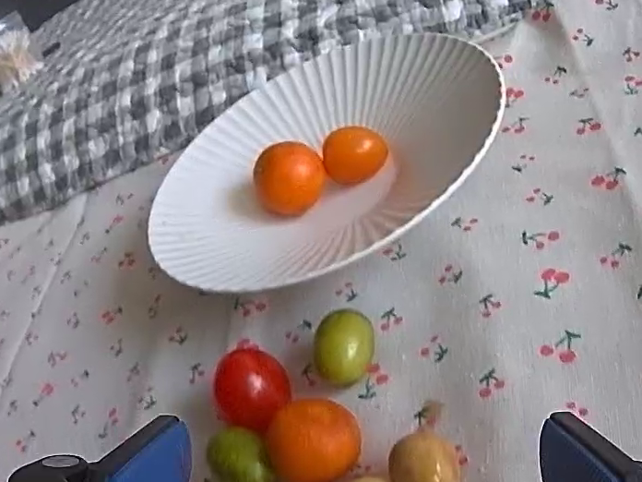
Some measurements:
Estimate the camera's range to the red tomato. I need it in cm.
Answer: 28.6 centimeters.
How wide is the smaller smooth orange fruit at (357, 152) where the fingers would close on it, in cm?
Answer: 3.6 centimeters.
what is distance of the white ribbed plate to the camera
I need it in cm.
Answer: 39.4 centimeters.
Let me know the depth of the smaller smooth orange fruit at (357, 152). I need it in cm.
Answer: 38.3 centimeters.
